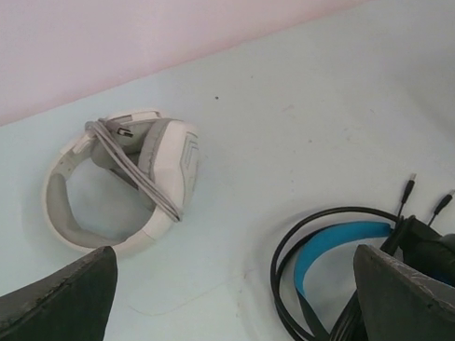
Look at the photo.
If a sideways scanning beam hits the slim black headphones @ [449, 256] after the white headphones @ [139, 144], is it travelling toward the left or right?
right
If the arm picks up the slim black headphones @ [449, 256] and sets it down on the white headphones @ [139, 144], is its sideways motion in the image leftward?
yes
